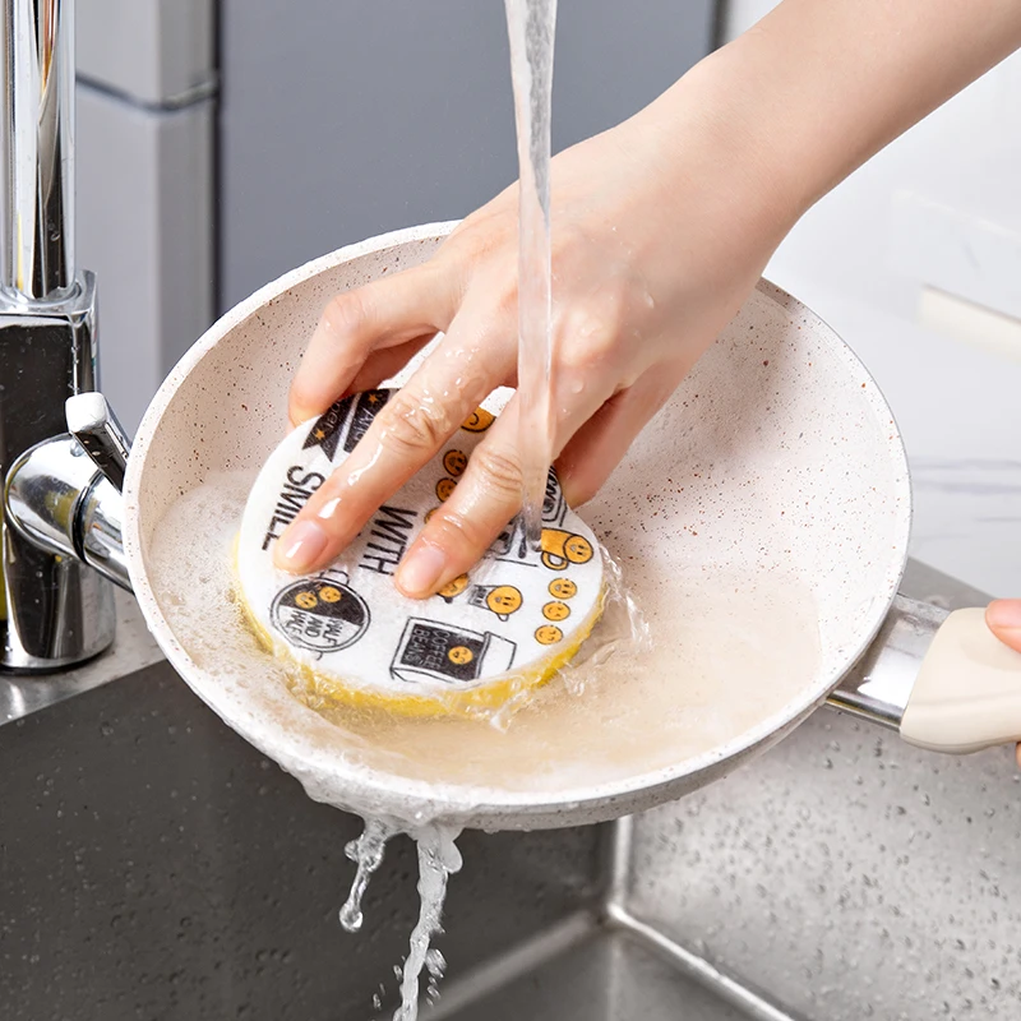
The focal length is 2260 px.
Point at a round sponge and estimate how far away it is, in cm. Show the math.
Position in the image: (392, 626)
Opposite edges: (241, 526), (583, 638)
Apparent size = √((583 − 241)² + (638 − 526)²) = 360 px
Actual size ≈ 9.8 cm
Distance = focal length × actual size ÷ apparent size = 2260 × 9.8 ÷ 360 = 61.5 cm
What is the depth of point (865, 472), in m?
0.645
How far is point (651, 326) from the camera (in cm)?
62.8
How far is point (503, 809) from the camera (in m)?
0.540
